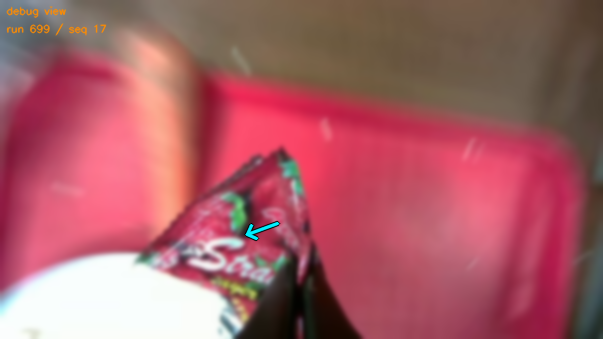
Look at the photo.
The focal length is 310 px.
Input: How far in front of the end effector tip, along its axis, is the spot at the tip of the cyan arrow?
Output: About 1.5cm
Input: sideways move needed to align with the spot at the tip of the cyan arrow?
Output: 1.8cm left
